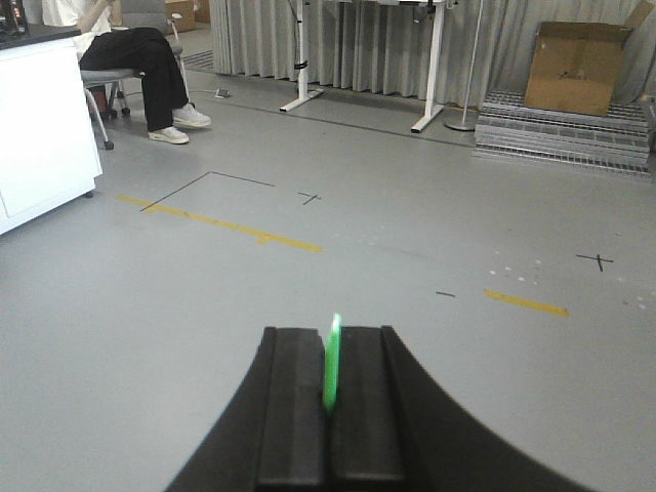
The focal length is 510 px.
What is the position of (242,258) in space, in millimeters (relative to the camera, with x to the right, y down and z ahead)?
(-341, 120, 2016)

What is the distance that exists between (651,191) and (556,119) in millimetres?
751

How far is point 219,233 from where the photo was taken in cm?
218.8

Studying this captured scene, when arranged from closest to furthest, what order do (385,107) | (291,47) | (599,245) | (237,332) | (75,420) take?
(75,420) → (237,332) → (599,245) → (385,107) → (291,47)

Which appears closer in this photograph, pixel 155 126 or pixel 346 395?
pixel 346 395

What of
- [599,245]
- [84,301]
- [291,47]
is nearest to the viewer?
[84,301]

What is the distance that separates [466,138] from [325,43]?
1561 mm

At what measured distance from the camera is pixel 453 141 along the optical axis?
325.7cm

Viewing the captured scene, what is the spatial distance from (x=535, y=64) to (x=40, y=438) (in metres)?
3.088

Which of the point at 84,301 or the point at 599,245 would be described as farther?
the point at 599,245

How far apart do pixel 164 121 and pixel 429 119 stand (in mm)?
1781

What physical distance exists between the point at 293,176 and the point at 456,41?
6.127ft

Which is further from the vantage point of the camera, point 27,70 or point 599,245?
point 599,245

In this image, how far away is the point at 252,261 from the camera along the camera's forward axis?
1.995m

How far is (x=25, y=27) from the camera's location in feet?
6.654

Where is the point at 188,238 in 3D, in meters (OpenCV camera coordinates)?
(-0.591, 0.040, 2.140)

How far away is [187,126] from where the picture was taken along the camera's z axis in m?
3.304

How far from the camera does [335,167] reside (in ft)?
9.391

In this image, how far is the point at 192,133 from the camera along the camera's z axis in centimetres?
331.3

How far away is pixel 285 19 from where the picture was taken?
4.240m

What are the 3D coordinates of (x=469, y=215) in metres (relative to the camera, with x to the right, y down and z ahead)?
(0.667, -0.062, 2.379)

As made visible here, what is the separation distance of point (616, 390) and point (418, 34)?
302.9 centimetres

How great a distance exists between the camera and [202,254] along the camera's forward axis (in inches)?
80.00
